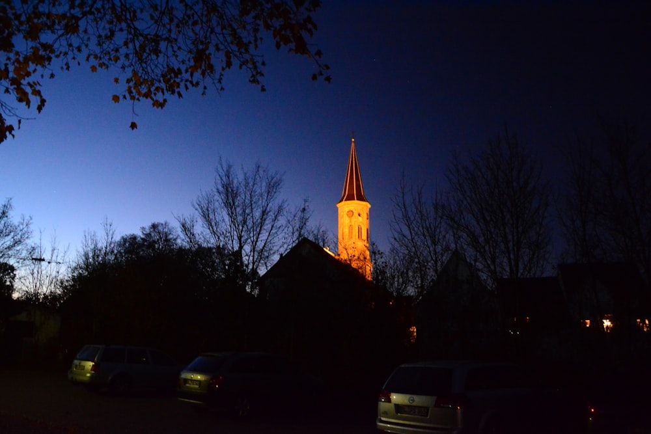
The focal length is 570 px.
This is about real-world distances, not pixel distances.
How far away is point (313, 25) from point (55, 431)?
923 centimetres

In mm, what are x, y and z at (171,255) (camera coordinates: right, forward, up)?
(-8707, 32281, -2172)

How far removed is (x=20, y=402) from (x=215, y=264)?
944 cm

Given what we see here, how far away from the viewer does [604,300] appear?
22.2m

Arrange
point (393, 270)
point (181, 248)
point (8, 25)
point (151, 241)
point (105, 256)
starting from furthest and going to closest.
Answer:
point (151, 241) > point (105, 256) > point (181, 248) > point (393, 270) > point (8, 25)

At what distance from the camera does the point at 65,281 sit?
132ft

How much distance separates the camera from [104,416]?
45.3 ft

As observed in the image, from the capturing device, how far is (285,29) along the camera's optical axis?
760 cm

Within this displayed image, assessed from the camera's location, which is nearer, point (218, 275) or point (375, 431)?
point (375, 431)

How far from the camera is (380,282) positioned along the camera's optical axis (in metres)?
19.4

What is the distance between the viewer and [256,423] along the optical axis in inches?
509

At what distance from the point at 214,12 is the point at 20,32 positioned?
2.58 meters

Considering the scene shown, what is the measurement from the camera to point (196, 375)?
45.0 feet

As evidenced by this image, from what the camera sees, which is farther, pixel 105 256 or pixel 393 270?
pixel 105 256

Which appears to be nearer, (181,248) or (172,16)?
(172,16)

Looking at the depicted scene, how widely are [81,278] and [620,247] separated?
29429 mm

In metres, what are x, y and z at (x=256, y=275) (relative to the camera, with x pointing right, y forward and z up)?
(-2.89, 24.02, -2.47)

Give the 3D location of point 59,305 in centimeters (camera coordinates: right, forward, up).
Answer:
(-1832, 3931, -610)

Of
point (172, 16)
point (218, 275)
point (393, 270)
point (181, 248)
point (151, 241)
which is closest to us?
point (172, 16)

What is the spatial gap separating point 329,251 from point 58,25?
1475 cm

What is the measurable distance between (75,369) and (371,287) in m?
10.3

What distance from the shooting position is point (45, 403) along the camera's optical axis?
16438 millimetres

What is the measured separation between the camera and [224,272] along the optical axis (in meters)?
24.0
